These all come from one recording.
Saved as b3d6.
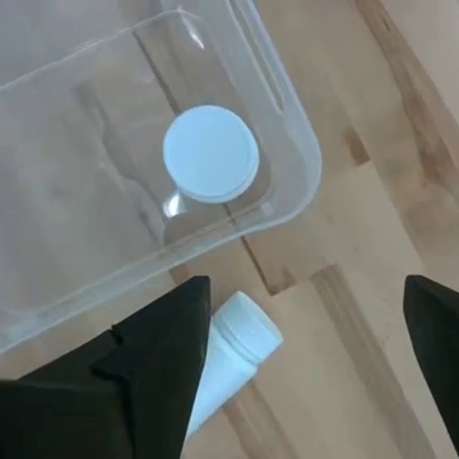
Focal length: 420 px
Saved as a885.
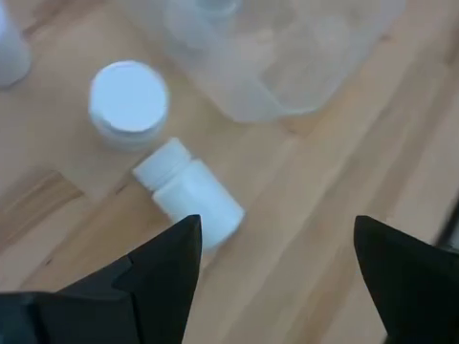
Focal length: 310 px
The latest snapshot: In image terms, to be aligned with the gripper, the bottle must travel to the right.
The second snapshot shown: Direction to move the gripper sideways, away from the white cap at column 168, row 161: right.
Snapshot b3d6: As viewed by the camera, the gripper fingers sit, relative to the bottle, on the right.
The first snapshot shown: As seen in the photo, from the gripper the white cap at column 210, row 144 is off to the left.
